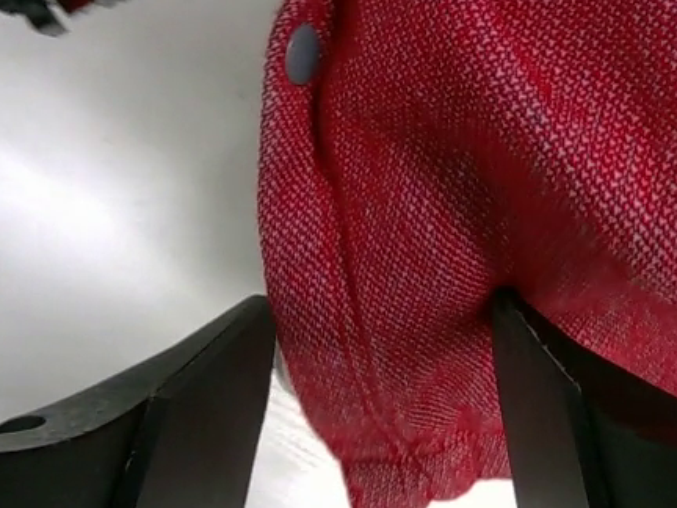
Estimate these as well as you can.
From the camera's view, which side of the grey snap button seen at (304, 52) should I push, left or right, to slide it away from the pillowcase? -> Right.
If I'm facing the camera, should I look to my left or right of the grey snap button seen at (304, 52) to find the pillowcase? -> Left.
